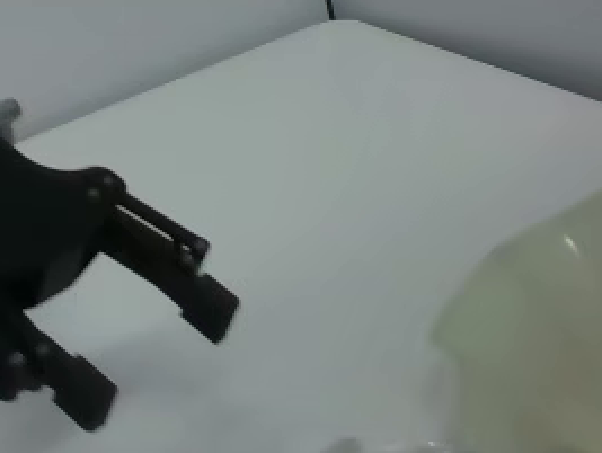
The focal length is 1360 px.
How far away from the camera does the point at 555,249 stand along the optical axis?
563 mm

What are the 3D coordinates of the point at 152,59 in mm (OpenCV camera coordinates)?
(-108, -121, 984)

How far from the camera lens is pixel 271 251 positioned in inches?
28.38

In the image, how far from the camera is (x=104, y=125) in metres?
0.94

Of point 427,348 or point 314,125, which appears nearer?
point 427,348

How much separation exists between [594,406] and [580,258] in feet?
0.21

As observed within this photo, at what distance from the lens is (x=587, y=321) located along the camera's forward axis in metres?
0.56

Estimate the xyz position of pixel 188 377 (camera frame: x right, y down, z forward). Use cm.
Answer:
(-5.2, 7.0, 62.7)

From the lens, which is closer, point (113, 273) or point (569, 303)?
point (569, 303)

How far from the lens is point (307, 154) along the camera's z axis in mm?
822

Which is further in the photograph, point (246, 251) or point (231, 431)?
point (246, 251)

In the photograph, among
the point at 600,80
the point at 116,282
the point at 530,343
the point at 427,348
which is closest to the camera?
the point at 530,343

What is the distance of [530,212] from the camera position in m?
0.70

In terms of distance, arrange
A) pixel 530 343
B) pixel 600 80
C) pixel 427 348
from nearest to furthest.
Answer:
pixel 530 343, pixel 427 348, pixel 600 80

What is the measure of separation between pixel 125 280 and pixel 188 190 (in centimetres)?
10.5

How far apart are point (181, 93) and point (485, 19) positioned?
0.719 feet

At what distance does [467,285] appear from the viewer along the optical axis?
535 mm

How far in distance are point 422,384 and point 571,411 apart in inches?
2.90

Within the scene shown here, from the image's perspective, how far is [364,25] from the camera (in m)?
1.01

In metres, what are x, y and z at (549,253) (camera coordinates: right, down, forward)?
(0.099, 0.011, 0.561)

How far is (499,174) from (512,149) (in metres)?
0.03

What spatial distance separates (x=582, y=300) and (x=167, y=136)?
40.0cm

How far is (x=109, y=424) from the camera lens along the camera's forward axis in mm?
605
